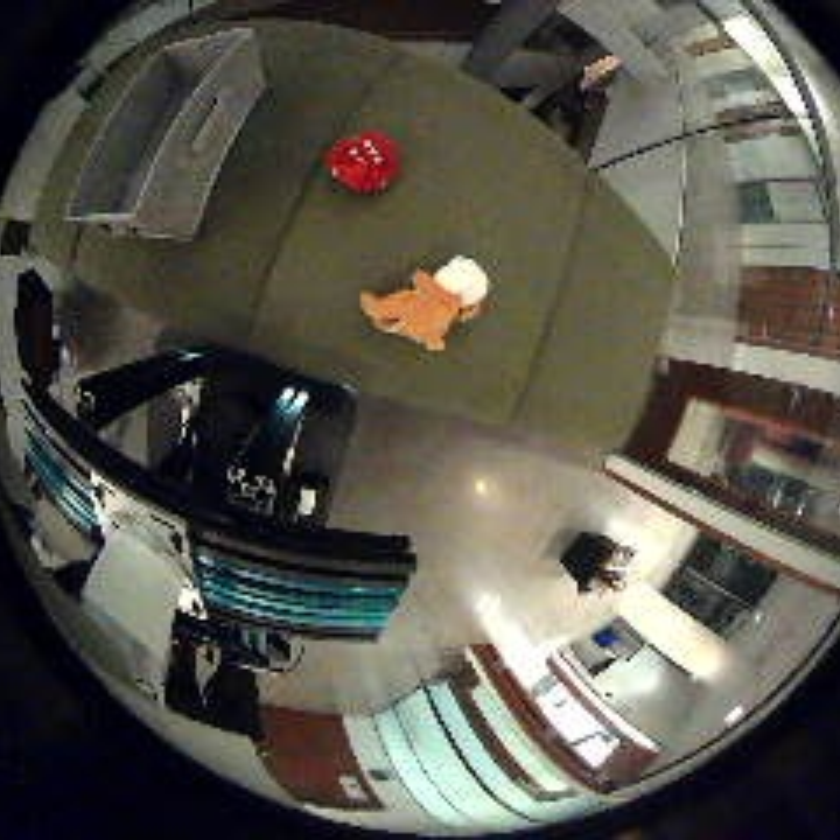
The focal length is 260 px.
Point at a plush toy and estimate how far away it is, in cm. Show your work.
Location: (442, 299)
Endpoints: (382, 330), (488, 284)
Span in pixels = sqrt((488 - 382)^2 + (330 - 284)^2) = 116 px
Physical span: about 19.0 cm
Depth = focal length * physical span / span in pixels = 260 * 19.0 / 116 = 42.6 cm
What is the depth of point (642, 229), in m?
0.686
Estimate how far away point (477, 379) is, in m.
0.539
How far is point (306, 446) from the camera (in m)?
0.536
